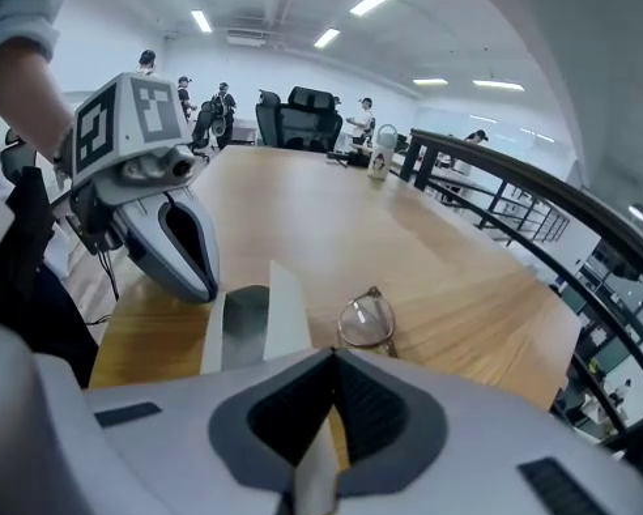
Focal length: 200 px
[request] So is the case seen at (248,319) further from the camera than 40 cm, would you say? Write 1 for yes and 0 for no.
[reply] 0
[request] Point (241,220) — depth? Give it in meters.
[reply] 0.320 m.
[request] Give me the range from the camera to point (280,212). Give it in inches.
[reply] 14.3 in.
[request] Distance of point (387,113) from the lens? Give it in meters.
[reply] 4.824 m.
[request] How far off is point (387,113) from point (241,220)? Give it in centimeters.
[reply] 653.3 cm.
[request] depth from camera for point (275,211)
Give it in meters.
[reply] 0.365 m.
